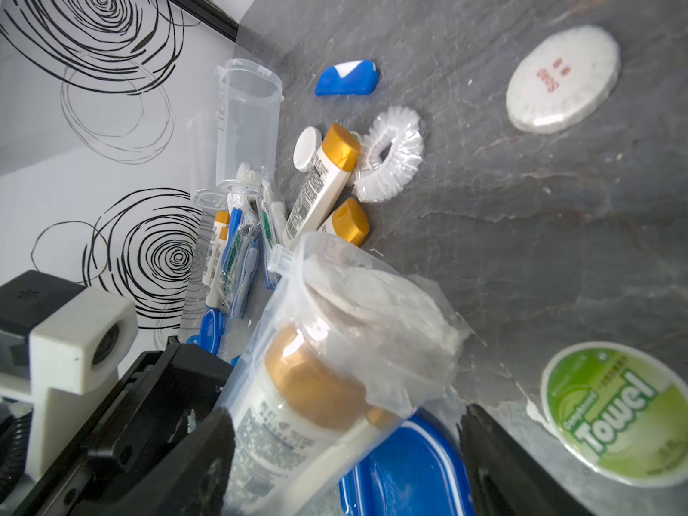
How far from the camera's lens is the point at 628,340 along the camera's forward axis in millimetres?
115

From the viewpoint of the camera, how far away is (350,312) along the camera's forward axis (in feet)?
0.307

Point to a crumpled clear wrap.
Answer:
(390, 305)

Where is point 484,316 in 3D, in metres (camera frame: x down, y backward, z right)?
(0.030, -0.157, 0.077)

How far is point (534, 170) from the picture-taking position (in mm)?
150

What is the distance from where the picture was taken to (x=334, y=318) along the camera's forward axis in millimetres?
92

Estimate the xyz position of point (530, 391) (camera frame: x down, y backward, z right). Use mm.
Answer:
(59, -137, 89)

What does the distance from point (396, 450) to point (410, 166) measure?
0.177 m

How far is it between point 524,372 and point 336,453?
97 mm

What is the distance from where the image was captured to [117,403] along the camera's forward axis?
0.545ft

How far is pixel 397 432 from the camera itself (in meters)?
0.184

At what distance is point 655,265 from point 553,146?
0.067 m

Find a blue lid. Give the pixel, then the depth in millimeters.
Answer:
(408, 470), 176 millimeters

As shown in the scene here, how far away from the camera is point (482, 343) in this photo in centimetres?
15.6

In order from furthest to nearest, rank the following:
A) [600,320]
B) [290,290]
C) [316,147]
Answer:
1. [316,147]
2. [600,320]
3. [290,290]

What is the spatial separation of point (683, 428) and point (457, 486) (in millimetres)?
96

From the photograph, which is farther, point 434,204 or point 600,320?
point 434,204

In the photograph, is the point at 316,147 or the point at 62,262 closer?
the point at 316,147

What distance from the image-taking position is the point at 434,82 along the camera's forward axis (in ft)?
0.687
